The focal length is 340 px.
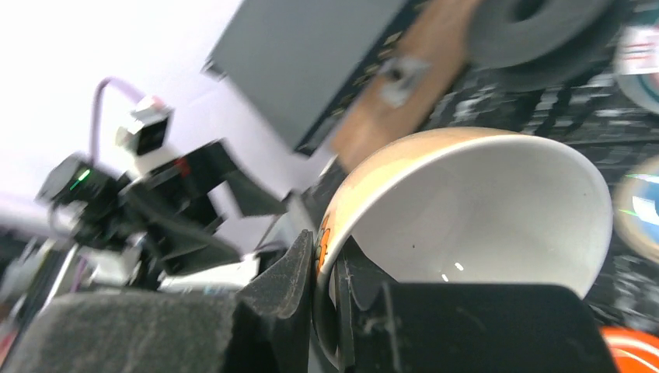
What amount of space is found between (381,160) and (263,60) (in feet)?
1.453

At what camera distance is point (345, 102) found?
1.447 ft

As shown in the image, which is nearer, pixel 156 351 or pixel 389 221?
pixel 156 351

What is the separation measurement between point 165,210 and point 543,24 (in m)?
0.501

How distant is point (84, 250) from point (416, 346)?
1.681 ft

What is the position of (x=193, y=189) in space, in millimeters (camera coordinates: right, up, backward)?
(-155, 0, -380)

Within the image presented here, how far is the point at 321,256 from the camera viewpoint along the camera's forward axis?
10.8 centimetres

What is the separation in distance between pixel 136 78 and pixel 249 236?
1.607 ft

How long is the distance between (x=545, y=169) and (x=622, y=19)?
449 mm

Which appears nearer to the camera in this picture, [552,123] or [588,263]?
[588,263]

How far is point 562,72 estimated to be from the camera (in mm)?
451

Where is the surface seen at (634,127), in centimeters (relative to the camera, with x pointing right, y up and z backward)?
(33.6, 6.9, -36.8)

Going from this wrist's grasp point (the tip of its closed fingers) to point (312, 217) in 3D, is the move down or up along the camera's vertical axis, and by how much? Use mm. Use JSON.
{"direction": "down", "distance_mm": 49}

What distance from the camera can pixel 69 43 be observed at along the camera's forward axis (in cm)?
58.9

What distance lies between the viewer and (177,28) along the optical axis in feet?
2.091

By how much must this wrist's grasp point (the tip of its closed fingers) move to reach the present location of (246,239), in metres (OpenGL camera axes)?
(-0.230, -0.124, -0.811)

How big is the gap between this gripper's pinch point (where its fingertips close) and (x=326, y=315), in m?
0.047

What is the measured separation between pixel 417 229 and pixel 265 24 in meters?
0.463

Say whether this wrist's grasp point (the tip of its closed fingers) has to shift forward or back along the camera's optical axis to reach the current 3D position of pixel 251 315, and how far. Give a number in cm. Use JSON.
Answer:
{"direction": "back", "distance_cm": 11.4}

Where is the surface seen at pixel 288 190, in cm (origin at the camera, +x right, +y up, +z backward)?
(-11.4, -0.2, -93.4)

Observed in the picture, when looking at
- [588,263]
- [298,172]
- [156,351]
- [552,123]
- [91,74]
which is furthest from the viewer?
[298,172]

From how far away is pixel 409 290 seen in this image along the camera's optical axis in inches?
1.29

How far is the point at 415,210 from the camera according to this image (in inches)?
6.82

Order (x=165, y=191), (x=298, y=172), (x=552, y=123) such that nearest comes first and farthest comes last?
(x=165, y=191)
(x=552, y=123)
(x=298, y=172)

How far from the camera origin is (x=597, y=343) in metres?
0.031

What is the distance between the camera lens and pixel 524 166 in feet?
0.454

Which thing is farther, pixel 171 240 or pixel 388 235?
pixel 171 240
